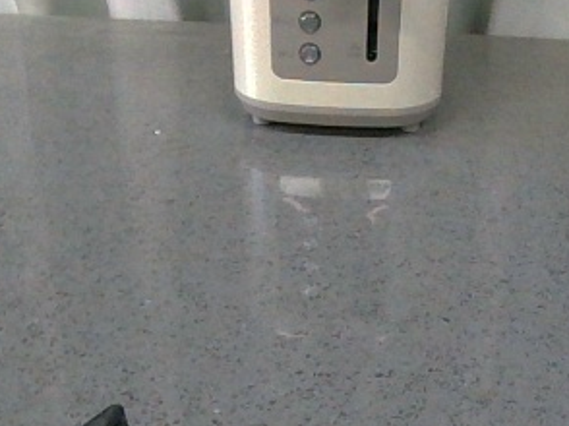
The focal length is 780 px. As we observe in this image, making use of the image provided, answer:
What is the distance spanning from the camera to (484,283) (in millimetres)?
389

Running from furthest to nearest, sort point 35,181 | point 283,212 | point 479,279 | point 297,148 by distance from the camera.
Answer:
point 297,148 → point 35,181 → point 283,212 → point 479,279

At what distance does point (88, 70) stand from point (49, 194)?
24.2cm

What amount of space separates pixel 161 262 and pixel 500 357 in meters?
0.184

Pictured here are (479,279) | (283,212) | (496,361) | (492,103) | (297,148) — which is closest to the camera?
(496,361)

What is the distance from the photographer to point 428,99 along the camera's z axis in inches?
21.25

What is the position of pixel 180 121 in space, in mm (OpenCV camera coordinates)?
(-75, -67, 594)

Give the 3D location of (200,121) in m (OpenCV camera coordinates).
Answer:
(-0.061, -0.067, 0.594)

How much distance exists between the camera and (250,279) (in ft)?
1.306

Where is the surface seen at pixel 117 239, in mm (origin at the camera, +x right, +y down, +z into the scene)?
(-91, 15, 439)

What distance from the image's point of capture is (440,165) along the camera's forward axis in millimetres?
518

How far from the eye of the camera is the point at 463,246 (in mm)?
422

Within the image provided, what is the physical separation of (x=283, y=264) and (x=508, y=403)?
0.486 feet

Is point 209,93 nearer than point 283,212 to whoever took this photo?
No

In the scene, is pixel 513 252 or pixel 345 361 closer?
pixel 345 361

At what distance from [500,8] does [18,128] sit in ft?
1.535

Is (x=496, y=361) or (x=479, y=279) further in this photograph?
(x=479, y=279)

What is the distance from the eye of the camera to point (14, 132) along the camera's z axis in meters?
0.579

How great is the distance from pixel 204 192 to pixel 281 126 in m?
0.117

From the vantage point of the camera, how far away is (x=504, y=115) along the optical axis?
603 mm

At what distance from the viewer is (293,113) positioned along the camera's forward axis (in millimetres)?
544

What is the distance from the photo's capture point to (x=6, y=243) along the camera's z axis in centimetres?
44.0

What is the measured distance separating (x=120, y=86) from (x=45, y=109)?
71 mm
